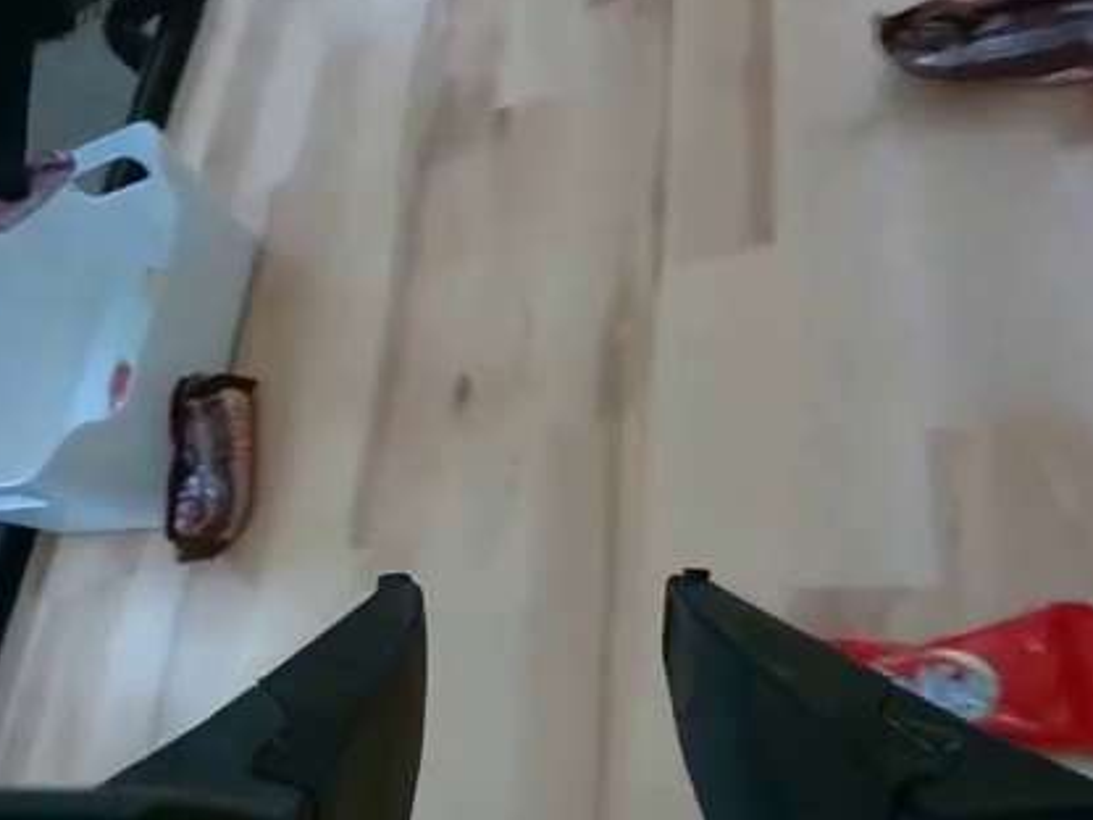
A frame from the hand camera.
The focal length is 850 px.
- How wide does the brown crinkled candy wrapper @ (x=214, y=416) measure?
- 0.037 m
- What is the true length of the brown crinkled candy wrapper @ (x=214, y=416), not its size in pixels?
- 0.085 m
- What depth would a depth sensor at the camera report for the brown crinkled candy wrapper @ (x=214, y=416)?
- 0.394 m
